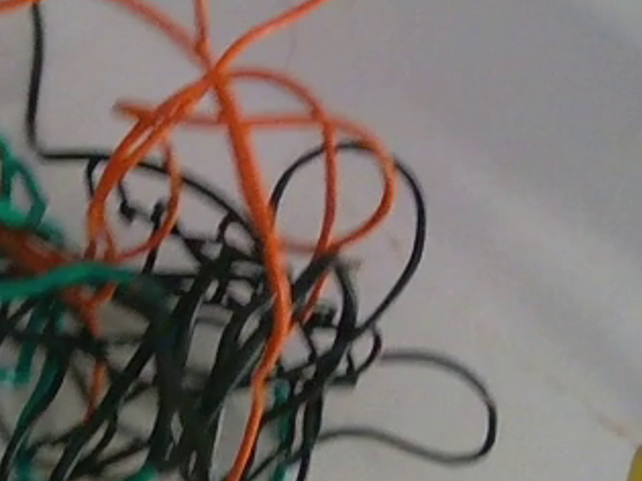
Depth order question: does point (583, 257) come after point (210, 333) going away from the camera?
=> Yes.
What's the distance from my viewpoint to point (247, 84)?
=> 8.3 inches.
What's the z-distance of point (392, 467) from the camera?
=> 7.6 inches.
Say the depth of point (143, 316).
=> 6.5 inches.
Point (155, 25) further away than point (13, 378)?
=> Yes.
How far is point (583, 257) from point (143, 316)?
=> 5.2 inches.
